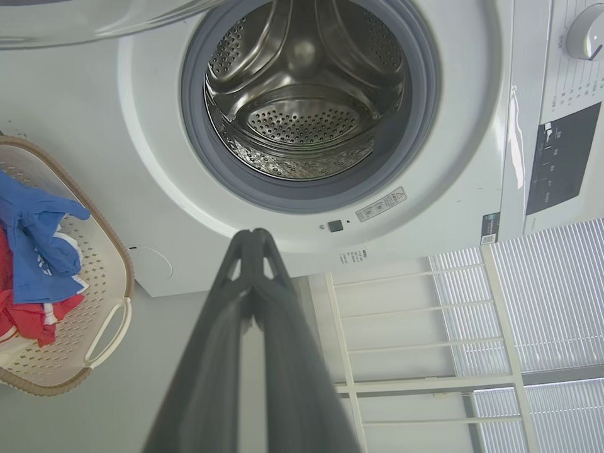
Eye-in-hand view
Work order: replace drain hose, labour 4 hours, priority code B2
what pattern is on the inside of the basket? It has a pattern of small holes.
The machine near [431, 207] or the white rack near [418, 352]: which one is farther away from the camera? white rack
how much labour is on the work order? The work order lists 4 hours of labour.
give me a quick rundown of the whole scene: A white front-load washing machine stands with its door open and its drum looking empty. A light-colored basket holding blue, red and white clothes is near it, and a white rack is on the other side. The view is tilted, and a dark gripper points in from the edge of the frame.
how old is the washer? Can't tell from the photo.
